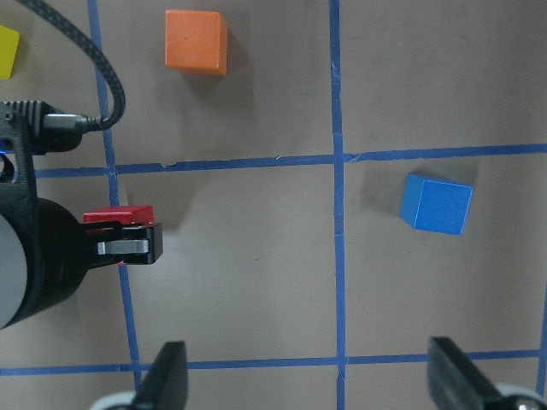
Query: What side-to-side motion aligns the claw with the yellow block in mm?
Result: Left by 276 mm
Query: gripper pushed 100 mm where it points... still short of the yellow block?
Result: Yes
